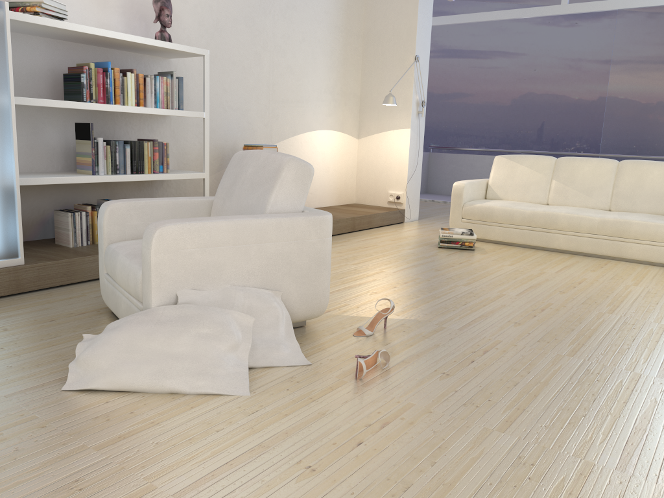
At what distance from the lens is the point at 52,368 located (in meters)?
2.25

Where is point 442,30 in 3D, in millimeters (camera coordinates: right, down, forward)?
(2408, -4767, 12526)

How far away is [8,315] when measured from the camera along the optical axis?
9.41 ft

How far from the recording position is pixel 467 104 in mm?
12866

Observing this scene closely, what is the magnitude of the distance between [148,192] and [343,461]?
3.51 m

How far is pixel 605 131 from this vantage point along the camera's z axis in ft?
25.4

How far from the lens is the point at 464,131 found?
13.0 metres

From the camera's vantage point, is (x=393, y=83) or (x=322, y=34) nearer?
(x=322, y=34)

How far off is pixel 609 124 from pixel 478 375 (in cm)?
657

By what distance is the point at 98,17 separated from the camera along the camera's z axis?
411 cm

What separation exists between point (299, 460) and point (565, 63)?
43.5 ft

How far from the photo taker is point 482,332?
2.91 m

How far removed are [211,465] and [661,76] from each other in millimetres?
7766

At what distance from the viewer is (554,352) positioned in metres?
2.66

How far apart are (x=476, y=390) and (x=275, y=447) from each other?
86 centimetres

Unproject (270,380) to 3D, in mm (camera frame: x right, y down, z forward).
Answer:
(-240, 509, 2229)

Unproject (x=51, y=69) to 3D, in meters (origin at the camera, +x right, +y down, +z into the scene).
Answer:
(-1.90, -1.22, 3.89)

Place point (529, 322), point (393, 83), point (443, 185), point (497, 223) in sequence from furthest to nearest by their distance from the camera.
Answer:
1. point (443, 185)
2. point (393, 83)
3. point (497, 223)
4. point (529, 322)

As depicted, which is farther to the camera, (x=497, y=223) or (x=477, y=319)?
(x=497, y=223)

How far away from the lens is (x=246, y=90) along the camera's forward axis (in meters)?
5.38

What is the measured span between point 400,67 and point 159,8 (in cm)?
311

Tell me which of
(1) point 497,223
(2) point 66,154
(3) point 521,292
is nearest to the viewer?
(3) point 521,292

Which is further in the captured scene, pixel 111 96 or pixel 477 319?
pixel 111 96
